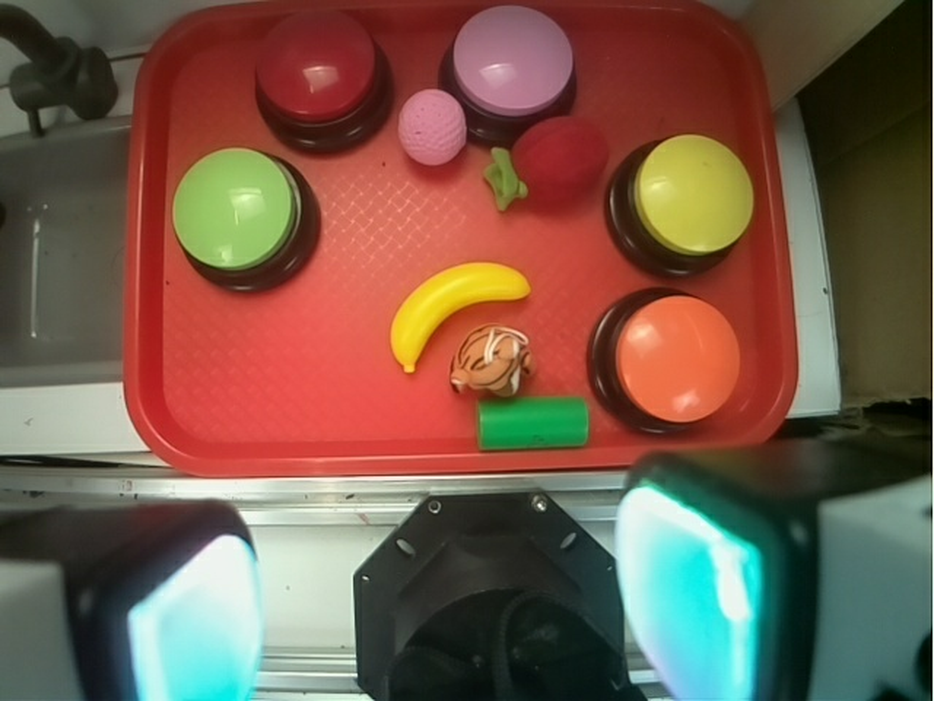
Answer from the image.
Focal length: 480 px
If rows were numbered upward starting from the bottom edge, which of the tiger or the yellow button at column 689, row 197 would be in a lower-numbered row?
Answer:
the tiger
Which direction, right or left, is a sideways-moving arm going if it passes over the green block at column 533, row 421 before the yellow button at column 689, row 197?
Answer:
right
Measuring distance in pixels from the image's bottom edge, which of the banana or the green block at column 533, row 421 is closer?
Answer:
the green block
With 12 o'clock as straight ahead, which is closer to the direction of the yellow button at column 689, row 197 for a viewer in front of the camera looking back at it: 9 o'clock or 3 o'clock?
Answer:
9 o'clock
